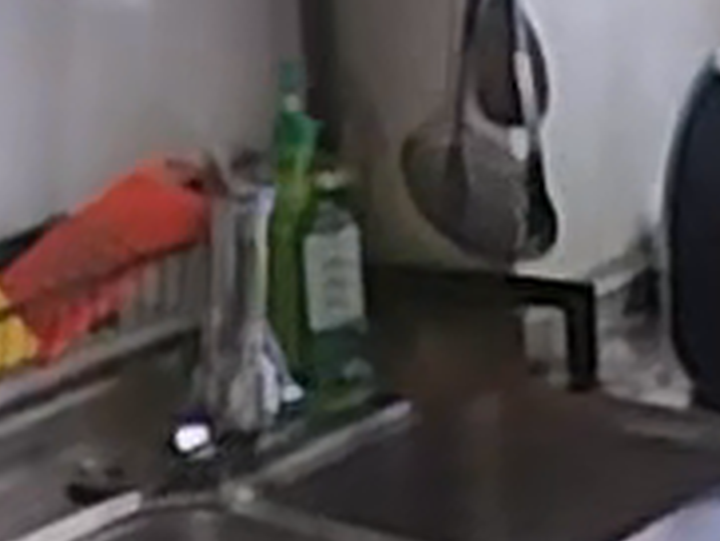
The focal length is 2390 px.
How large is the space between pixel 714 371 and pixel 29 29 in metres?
0.71

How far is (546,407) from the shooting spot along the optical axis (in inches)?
92.87

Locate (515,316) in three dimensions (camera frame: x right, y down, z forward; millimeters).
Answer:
(149, 44, 2358)

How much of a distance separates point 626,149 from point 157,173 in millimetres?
737

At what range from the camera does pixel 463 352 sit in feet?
7.89

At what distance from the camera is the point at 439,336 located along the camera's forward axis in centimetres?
241.7

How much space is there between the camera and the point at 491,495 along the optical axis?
7.830 ft

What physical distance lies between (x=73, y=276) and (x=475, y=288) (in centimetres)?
55.8

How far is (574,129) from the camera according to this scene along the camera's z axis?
8.879 ft

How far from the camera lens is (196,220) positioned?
212.5 cm

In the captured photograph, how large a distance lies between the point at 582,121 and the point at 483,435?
1.553 feet

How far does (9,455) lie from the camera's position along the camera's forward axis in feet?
7.14

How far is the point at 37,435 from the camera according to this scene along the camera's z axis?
7.135 feet

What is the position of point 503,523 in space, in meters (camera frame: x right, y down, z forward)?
(0.139, 0.248, 2.382)

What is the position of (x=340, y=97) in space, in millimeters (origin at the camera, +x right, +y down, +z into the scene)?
(-20, -170, 2364)

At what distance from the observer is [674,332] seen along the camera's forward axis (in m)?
2.26
